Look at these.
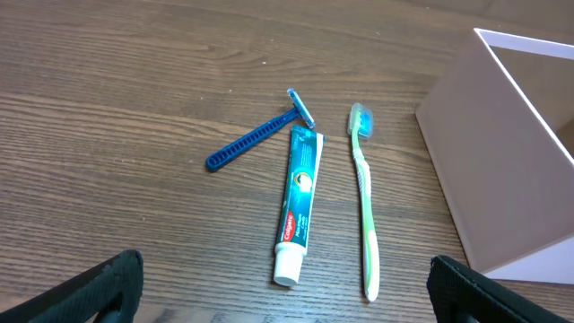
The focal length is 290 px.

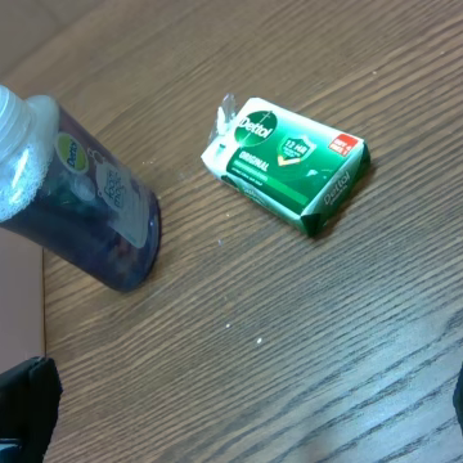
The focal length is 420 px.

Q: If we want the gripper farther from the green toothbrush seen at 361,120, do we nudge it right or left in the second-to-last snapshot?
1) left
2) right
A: 1
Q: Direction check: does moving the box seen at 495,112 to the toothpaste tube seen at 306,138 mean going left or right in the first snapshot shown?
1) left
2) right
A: 1
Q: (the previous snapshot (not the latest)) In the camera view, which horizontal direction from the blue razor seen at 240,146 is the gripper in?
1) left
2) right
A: 2
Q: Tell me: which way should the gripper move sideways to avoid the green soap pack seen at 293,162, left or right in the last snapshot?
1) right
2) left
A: 2
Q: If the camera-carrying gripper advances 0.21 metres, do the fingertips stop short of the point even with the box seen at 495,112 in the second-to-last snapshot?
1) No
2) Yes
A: 1
